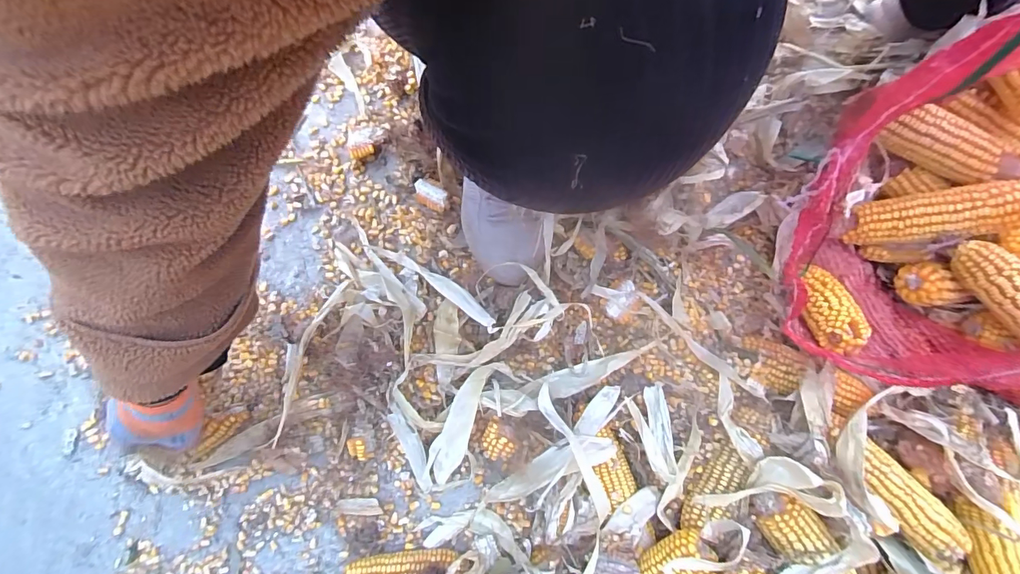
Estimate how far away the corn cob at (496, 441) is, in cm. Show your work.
Endpoints: (496, 416), (496, 460)
Physical size ≈ 4.9 cm
Apparent size = 460 - 416 = 44 px
Focal length ≈ 450 px
Distance = focal length × physical size / apparent size = 450 × 4.9 / 44 = 50.1 cm
